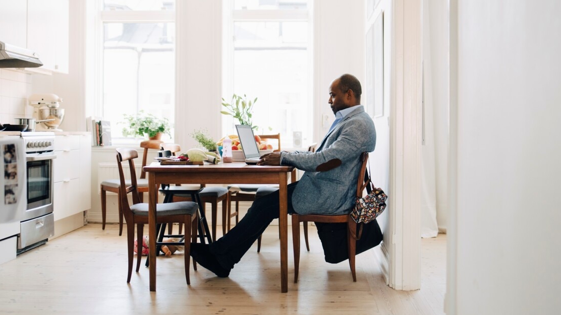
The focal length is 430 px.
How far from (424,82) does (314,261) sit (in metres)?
2.22

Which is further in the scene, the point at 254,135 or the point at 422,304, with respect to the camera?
the point at 254,135

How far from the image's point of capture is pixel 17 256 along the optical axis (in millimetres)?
3483

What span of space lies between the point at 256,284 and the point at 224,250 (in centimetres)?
30

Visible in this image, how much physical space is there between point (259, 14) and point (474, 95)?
4.18m

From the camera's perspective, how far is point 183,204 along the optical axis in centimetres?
276

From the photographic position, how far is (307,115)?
16.6 ft

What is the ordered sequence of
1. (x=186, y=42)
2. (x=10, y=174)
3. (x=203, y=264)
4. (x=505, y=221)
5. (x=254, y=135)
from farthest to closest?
(x=186, y=42) → (x=254, y=135) → (x=203, y=264) → (x=505, y=221) → (x=10, y=174)

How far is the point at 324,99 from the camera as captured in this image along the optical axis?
473cm

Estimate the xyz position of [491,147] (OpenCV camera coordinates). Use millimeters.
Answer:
(541, -25, 1091)

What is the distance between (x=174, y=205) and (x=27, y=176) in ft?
5.24

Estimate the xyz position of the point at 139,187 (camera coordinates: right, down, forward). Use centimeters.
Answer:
(-135, 28, 415)

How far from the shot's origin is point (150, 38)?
16.8ft

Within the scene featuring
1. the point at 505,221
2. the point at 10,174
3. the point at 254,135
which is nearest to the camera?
the point at 10,174

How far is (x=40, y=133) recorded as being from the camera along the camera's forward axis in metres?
3.69

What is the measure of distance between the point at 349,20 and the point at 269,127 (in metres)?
1.51

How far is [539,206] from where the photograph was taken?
876 millimetres

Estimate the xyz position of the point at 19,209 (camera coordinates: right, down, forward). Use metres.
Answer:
(-0.41, 0.08, 0.69)

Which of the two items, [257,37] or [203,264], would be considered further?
[257,37]

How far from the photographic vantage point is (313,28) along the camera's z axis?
4745 millimetres

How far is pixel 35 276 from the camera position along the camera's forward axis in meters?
2.96

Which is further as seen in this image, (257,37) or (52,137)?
(257,37)

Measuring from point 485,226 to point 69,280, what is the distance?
268cm
